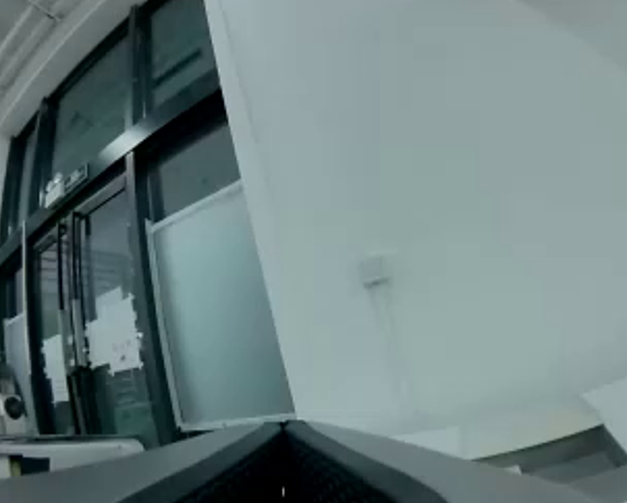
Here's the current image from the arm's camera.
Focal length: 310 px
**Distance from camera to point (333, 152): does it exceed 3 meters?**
no

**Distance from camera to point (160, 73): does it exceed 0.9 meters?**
yes

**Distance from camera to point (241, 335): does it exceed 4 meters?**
no

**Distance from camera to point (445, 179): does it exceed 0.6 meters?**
yes

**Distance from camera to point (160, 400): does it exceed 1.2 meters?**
yes

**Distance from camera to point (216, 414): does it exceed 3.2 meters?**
no

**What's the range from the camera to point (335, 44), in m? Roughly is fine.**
Looks like 1.2 meters.

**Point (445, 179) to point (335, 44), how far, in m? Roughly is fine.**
approx 0.7 meters

